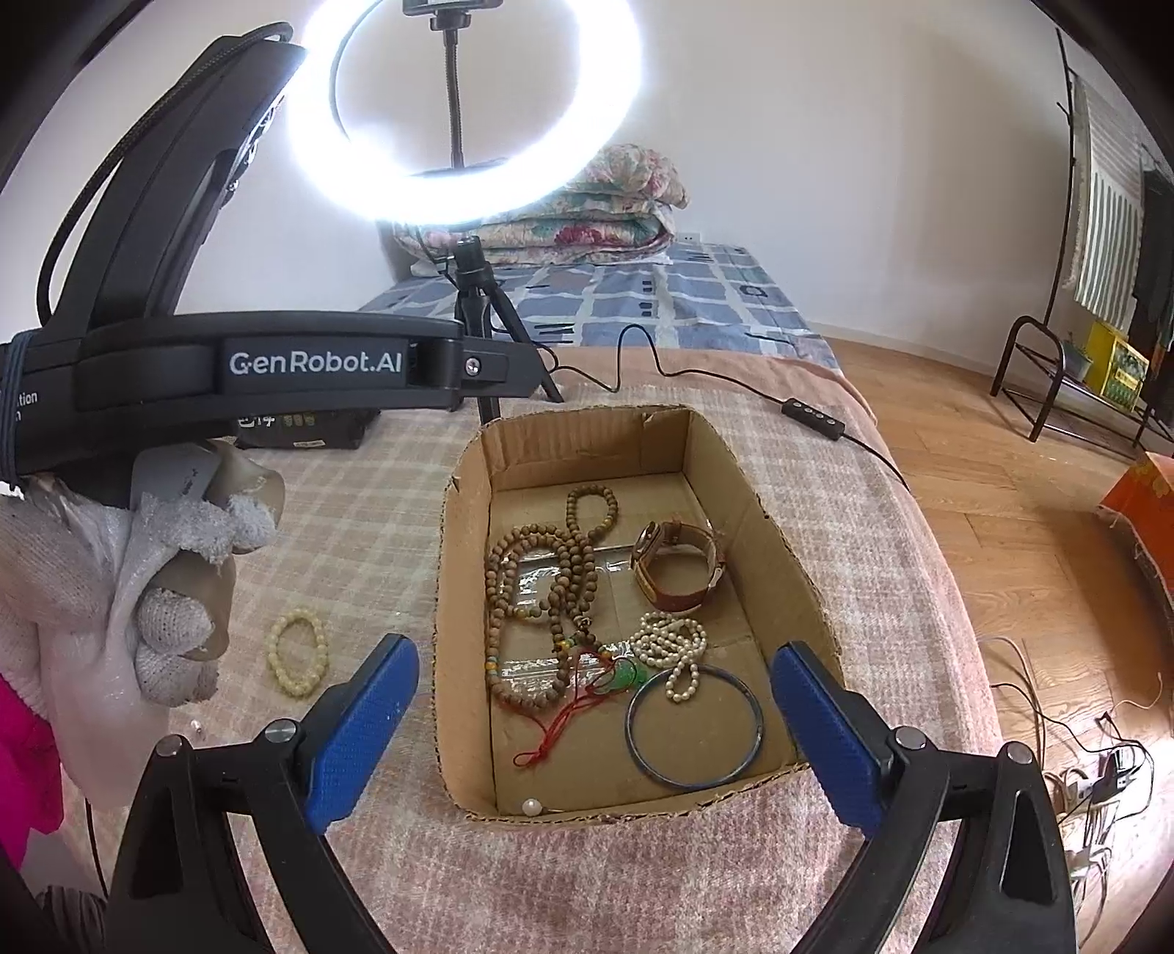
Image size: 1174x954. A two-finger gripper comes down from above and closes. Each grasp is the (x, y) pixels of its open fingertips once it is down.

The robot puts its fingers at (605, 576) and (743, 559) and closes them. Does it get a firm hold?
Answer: No

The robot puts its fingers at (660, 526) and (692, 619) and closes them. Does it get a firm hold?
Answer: Yes

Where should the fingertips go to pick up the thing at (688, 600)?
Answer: [[643, 522], [687, 630]]

